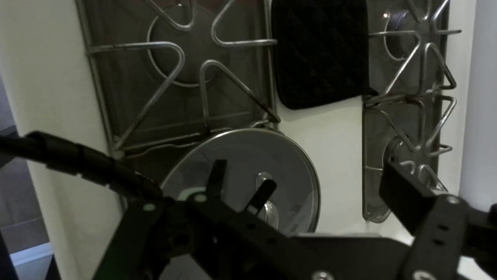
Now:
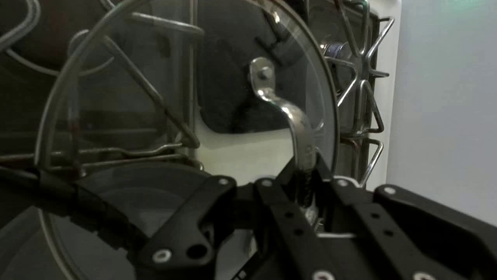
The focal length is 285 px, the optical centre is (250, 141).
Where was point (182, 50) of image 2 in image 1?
[263, 54]
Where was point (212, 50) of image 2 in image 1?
[284, 50]
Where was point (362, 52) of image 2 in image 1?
[425, 17]
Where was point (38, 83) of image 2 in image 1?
[184, 94]
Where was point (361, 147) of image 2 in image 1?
[433, 104]
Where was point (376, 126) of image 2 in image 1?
[448, 84]
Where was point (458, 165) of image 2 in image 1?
out of view
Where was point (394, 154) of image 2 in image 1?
[474, 108]
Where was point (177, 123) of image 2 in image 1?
[263, 107]
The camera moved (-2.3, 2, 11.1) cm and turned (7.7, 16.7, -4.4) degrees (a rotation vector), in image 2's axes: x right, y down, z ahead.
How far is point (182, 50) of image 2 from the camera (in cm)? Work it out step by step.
Same point in image 1: (263, 54)
Lens distortion: small
With the camera's turn undone = (263, 54) rotated by (-7.7, -16.7, 4.4) degrees = (185, 91)
Disparity in y = 91 - 50 = 41 px
Pixels from centre = 91 - 141 = -50 px
Depth = (focal length · move down - pixels from centre · move ahead) / disparity = (285 · 2 - (-50) · 11.1) / 41 = (570 - (-555)) / 41 = 1125 / 41 = 27.4 cm
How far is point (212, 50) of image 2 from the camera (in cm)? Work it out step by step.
Same point in image 1: (284, 50)
Lens distortion: small
With the camera's turn undone = (284, 50) rotated by (-7.7, -16.7, 4.4) degrees = (206, 90)
Disparity in y = 90 - 50 = 40 px
Pixels from centre = 90 - 141 = -51 px
Depth = (focal length · move down - pixels from centre · move ahead) / disparity = (285 · 2 - (-51) · 11.1) / 40 = (570 - (-566.1)) / 40 = 1136.1 / 40 = 28.4 cm
